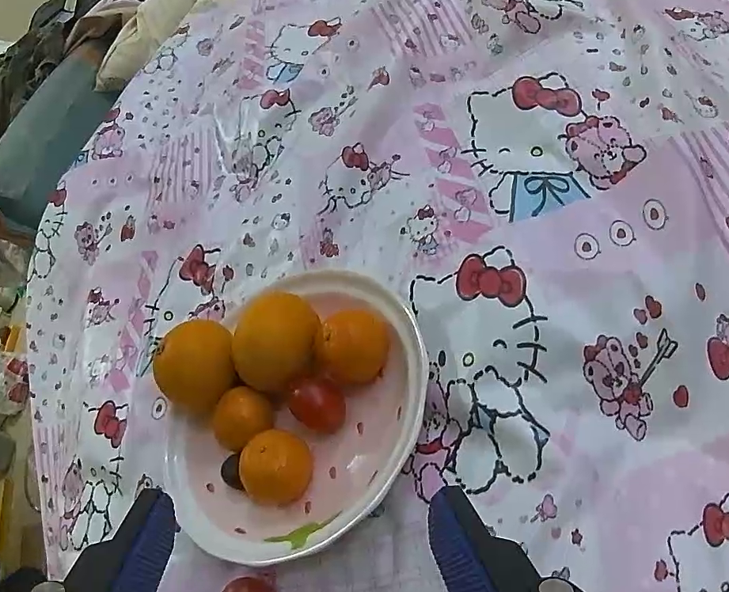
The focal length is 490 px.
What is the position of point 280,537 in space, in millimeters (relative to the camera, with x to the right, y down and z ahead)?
(-45, 134, 246)

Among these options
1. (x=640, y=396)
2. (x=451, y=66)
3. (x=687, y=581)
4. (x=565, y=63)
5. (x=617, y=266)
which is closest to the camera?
(x=687, y=581)

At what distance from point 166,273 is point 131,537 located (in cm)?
41.0

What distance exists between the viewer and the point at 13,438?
1536 millimetres

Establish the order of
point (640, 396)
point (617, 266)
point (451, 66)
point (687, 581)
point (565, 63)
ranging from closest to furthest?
1. point (687, 581)
2. point (640, 396)
3. point (617, 266)
4. point (565, 63)
5. point (451, 66)

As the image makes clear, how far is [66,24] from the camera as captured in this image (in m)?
0.810

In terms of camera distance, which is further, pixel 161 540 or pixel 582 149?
pixel 582 149

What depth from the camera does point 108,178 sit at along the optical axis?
0.532 meters

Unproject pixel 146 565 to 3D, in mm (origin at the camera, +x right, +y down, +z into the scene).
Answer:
(-44, 55, 83)

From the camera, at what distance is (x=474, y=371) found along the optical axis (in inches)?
9.66

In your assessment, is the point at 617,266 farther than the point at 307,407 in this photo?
No

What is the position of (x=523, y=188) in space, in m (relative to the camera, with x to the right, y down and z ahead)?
(0.100, -0.069, 0.291)

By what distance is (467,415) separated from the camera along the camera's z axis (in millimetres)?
239

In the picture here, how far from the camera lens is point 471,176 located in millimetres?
321

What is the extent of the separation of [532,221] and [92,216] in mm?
489

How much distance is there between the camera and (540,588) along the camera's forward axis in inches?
2.82

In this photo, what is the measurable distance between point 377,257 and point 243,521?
7.54 inches

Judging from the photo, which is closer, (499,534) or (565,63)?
(499,534)

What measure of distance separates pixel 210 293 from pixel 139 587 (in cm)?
33.9

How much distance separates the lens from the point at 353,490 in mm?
251

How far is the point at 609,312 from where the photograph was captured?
22.6cm

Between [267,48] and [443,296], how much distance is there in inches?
16.80

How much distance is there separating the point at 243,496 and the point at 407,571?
0.128 m
